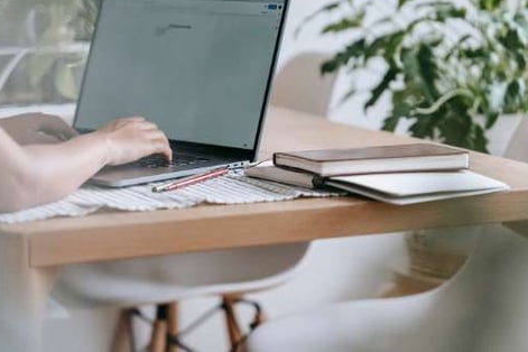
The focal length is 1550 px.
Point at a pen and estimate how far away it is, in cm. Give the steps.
Position in the image: (192, 179)
Edge pixels: (151, 191), (230, 168)
Size in the image = √((230 - 151)² + (191 - 168)²) = 82 px
True size ≈ 10.0 cm
Distance = focal length × true size / size in the image = 1550 × 10.0 / 82 = 189.0 cm
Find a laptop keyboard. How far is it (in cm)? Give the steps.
Position in the image: (175, 161)
Edge pixels: (137, 161), (209, 159)
Size in the image = √((209 - 137)² + (161 - 159)²) = 72 px
True size ≈ 9.1 cm
Distance = focal length × true size / size in the image = 1550 × 9.1 / 72 = 195.9 cm
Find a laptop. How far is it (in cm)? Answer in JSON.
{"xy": [183, 70], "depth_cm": 214.7}
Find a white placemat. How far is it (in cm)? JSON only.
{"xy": [122, 197], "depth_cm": 179.2}
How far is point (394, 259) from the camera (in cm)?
301.9
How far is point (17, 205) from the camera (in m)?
1.672
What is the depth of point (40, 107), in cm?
195.6
